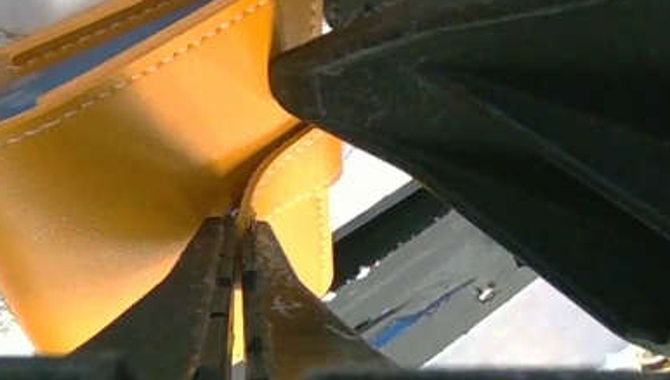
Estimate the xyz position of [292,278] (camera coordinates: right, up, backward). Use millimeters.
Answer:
(-7, -13, -110)

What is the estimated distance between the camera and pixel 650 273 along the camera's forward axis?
11.9cm

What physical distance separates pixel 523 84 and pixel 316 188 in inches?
2.63

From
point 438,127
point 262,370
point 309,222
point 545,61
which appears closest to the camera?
point 262,370

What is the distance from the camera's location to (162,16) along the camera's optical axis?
12.4cm

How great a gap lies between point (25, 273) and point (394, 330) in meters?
0.205

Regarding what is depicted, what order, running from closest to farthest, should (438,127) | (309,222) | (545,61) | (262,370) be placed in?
(262,370)
(545,61)
(438,127)
(309,222)

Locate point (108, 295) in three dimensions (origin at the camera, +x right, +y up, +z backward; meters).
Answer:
(-0.044, -0.021, -0.143)

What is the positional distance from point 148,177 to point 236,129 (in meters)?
0.020

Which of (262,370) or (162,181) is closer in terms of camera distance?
(262,370)

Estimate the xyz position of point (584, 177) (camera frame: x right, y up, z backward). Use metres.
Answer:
(0.034, 0.002, -0.109)

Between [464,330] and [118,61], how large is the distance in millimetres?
279

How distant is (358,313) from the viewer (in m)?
0.279

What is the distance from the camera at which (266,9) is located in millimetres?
128

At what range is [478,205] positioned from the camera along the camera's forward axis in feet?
0.426

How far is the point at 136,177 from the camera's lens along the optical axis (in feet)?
0.421

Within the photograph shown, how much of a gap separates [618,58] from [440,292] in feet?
0.734

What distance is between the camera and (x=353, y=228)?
0.799 ft

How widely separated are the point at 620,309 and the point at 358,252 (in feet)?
0.451

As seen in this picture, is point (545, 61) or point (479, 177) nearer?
point (545, 61)

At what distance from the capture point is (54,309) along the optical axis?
136 mm

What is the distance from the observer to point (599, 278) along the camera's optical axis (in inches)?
4.77

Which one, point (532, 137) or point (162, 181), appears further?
point (162, 181)
